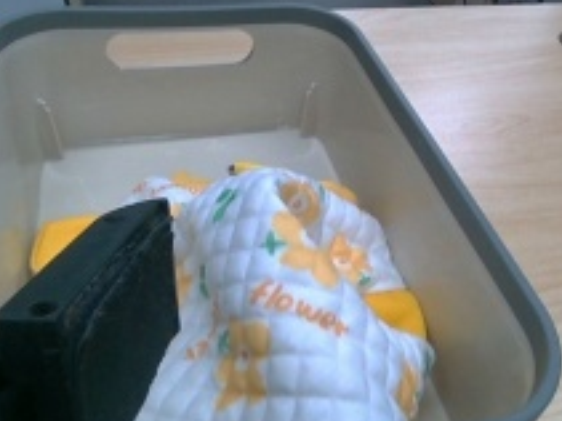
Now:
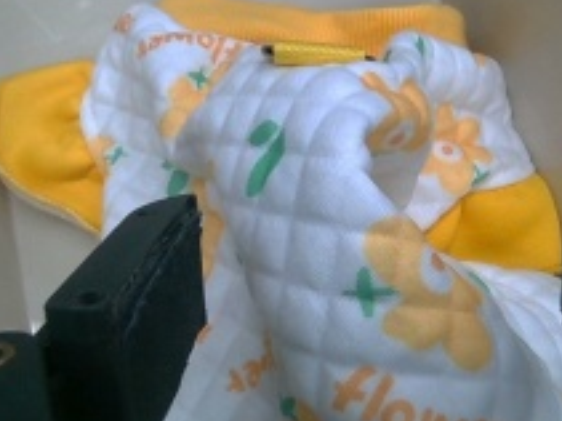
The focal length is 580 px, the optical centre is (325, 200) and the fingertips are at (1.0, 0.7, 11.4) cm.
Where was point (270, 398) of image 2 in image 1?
[211, 353]
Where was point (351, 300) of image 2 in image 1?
[263, 249]
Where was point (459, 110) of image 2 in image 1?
[351, 242]
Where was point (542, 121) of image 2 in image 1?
[410, 260]
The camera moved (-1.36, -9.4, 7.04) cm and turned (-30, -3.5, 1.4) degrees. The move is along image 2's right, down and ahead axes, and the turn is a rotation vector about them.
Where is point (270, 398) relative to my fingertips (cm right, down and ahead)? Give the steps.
In image 1: (211, 353)
Lens distortion: small
With the camera's turn undone = (211, 353) rotated by (30, 3.5, -1.4) degrees = (248, 44)
Shift in y = 44 - 398 = -354 px
Pixels from centre = 44 - 200 = -156 px
Depth = (focal length × move down - pixels from centre × move ahead) / shift = (580 × (-9.4) - (-156) × 7.04) / (-354) = (-5452 - (-1098.24)) / (-354) = -4353.76 / (-354) = 12.3 cm
Right of the camera = (x - centre x) × depth / focal length = (270 - 325) × 12.3 / 580 = -1.2 cm
Down from the camera = (y - centre y) × depth / focal length = (398 - 200) × 12.3 / 580 = 4.2 cm
From the fingertips = (right, down, depth) - fingertips = (-1.2, 4.2, 12.3) - (1.0, 0.7, 11.4) = (-2.2, 3.5, 0.9) cm
Between the fingers? no
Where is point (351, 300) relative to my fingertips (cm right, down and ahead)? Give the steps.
In image 1: (263, 249)
Lens distortion: small
With the camera's turn undone = (263, 249) rotated by (30, 3.5, -1.4) degrees = (292, -71)
Shift in y = -71 - 300 = -371 px
Pixels from centre = -71 - 200 = -271 px
Depth = (focal length × move down - pixels from centre × move ahead) / shift = (580 × (-9.4) - (-271) × 7.04) / (-371) = (-5452 - (-1907.84)) / (-371) = -3544.16 / (-371) = 9.6 cm
Right of the camera = (x - centre x) × depth / focal length = (351 - 325) × 9.6 / 580 = 0.4 cm
Down from the camera = (y - centre y) × depth / focal length = (300 - 200) × 9.6 / 580 = 1.7 cm
From the fingertips = (right, down, depth) - fingertips = (0.4, 1.7, 9.6) - (1.0, 0.7, 11.4) = (-0.6, 1.0, -1.8) cm
Between the fingers? yes
